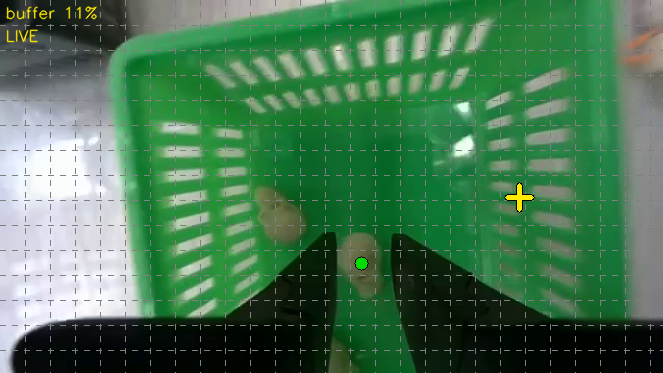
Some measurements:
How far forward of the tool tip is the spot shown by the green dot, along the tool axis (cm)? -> 1.1 centimetres.
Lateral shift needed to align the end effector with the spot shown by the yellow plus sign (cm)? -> 4.6 centimetres to the right.
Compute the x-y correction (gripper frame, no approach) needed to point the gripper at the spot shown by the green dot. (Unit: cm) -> 0.0 centimetres to the left / 1.3 centimetres down.
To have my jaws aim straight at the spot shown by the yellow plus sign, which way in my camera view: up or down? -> Up.
